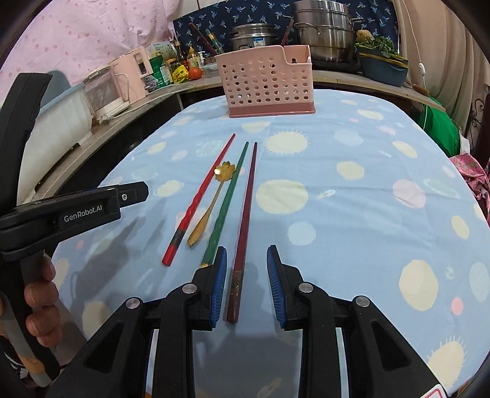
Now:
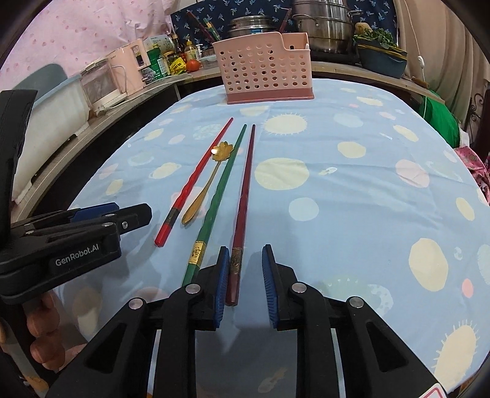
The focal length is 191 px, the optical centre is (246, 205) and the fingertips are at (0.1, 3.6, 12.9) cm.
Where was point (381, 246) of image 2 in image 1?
[372, 269]
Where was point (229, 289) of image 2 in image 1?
[231, 309]
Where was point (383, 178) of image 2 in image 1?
[380, 200]
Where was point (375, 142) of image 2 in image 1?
[374, 162]
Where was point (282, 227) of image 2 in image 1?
[281, 249]
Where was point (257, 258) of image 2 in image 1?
[256, 281]
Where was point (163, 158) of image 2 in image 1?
[167, 175]
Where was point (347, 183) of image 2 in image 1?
[344, 207]
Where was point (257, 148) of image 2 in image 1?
[258, 169]
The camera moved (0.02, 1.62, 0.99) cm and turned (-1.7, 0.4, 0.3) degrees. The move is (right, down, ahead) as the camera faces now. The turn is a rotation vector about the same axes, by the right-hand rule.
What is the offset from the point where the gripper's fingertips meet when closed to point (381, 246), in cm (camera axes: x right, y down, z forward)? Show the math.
In image 1: (372, 269)
Lens distortion: too large to triangulate
Depth by eye ≈ 11.1 cm
Right of the camera ≈ 9.8 cm
Down from the camera ≈ 3.0 cm
Offset = (right, down, depth) - fingertips = (9.8, 3.0, 11.1) - (0.1, 3.6, 12.9) = (9.7, -0.6, -1.8) cm
Is that point where the fingertips would close? no
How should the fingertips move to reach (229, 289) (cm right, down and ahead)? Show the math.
In image 1: (231, 309)
Lens distortion: too large to triangulate
Depth by eye ≈ 11.3 cm
Right of the camera ≈ -1.1 cm
Down from the camera ≈ 5.4 cm
Offset = (right, down, depth) - fingertips = (-1.1, 5.4, 11.3) - (0.1, 3.6, 12.9) = (-1.2, 1.8, -1.6) cm
Is that point where the fingertips would close? maybe
